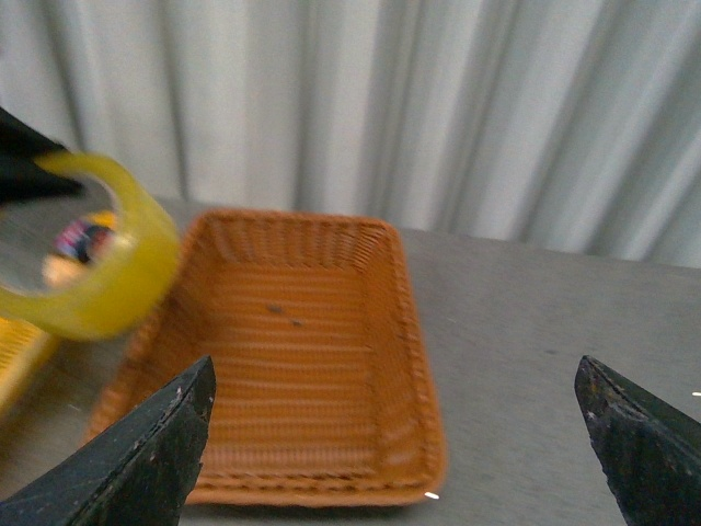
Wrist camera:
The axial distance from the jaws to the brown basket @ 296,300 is 33.4cm.
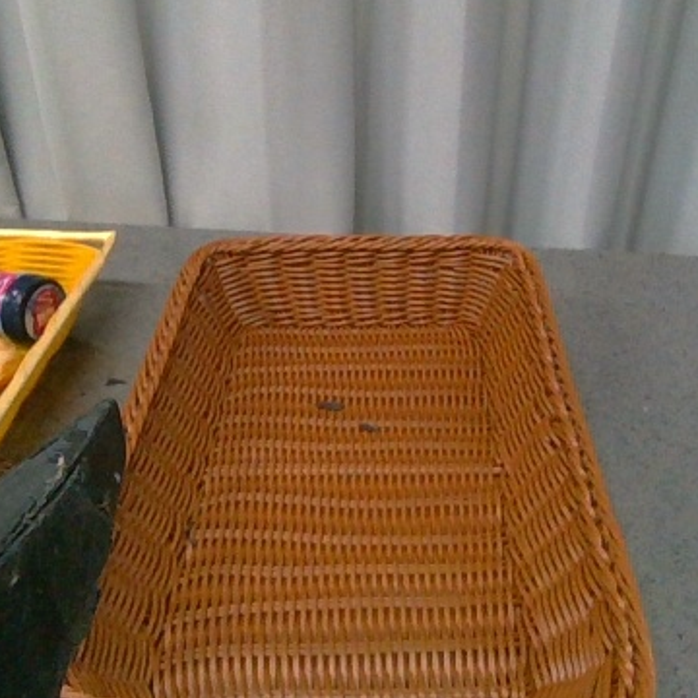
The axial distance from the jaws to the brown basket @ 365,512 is 21.2cm.
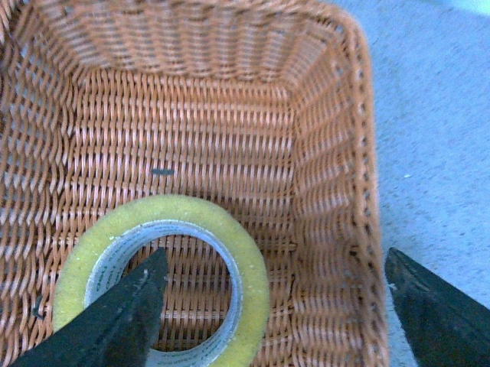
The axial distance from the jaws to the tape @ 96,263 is 4.0cm.
